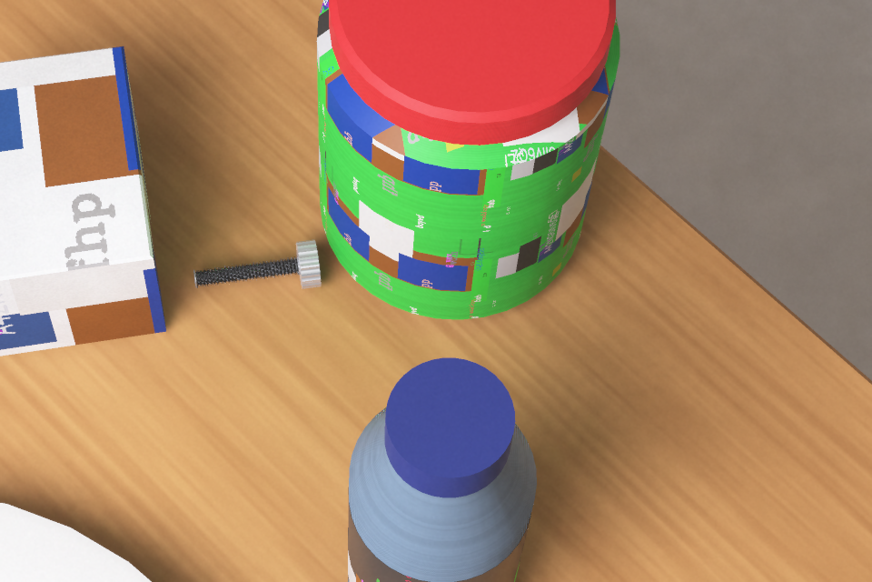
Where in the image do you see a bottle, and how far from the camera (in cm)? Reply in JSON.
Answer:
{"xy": [440, 481], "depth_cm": 46.6}

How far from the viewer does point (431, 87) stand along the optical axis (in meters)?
0.518

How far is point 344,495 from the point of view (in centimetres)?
59.3

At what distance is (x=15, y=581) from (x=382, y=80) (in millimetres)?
173

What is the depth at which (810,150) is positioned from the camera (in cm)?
148.6

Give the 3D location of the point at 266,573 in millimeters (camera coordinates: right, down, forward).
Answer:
(-48, 80, 581)

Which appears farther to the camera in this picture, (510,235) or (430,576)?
(510,235)

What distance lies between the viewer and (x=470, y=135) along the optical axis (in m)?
0.522

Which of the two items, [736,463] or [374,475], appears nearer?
[374,475]

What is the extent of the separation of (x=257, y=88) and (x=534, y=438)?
0.147 metres

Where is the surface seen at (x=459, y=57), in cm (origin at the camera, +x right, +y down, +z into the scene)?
(0.6, -6.0, 52.3)

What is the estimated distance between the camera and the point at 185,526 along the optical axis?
58.6 cm

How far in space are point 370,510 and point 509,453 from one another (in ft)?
0.129

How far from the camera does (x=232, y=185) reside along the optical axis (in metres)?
0.637

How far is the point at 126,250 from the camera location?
569 millimetres

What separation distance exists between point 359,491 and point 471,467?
0.043 meters

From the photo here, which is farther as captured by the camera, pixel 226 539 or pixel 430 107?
pixel 226 539

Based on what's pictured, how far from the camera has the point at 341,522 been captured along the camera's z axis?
0.589 metres
